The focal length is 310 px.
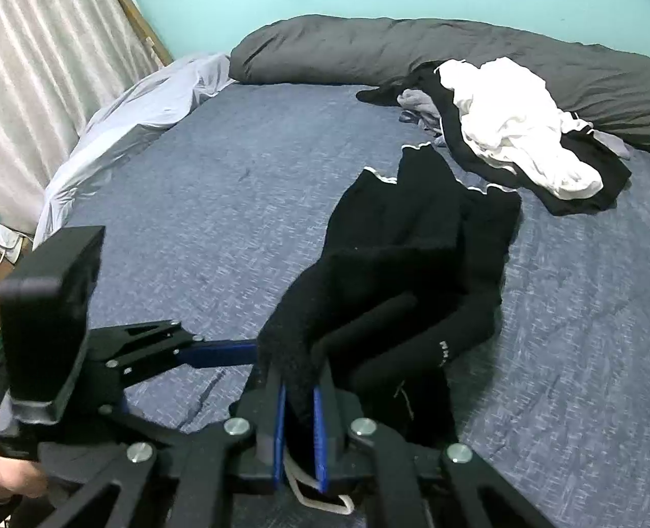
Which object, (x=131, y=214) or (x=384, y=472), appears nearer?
(x=384, y=472)

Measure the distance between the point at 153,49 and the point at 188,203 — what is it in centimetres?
169.7

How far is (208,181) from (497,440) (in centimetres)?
74.2

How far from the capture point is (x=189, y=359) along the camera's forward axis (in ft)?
0.585

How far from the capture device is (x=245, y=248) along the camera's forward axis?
0.513 meters

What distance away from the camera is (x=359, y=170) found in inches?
22.75

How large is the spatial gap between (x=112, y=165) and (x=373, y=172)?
0.968 metres

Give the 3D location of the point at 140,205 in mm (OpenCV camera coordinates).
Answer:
(-482, -161, 708)

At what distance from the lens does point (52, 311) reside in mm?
74

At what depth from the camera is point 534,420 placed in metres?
0.255

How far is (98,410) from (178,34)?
6.808 feet

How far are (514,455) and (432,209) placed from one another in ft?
1.101

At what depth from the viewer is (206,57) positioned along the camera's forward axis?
4.029ft

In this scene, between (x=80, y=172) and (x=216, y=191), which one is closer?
(x=216, y=191)

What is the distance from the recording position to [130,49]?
131.3cm

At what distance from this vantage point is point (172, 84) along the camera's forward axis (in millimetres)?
1180

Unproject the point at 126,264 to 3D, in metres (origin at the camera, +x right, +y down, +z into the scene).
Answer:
(-0.425, -0.006, 0.571)

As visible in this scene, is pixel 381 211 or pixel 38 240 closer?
pixel 381 211

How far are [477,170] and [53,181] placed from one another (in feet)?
4.492

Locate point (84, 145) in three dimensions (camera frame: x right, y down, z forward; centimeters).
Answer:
(-102.9, -54.3, 98.6)

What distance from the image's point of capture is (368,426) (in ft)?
0.257

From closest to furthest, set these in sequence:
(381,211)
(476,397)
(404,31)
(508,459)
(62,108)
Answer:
(508,459) → (476,397) → (381,211) → (404,31) → (62,108)

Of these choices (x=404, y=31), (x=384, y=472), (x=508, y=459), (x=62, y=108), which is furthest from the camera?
(x=62, y=108)
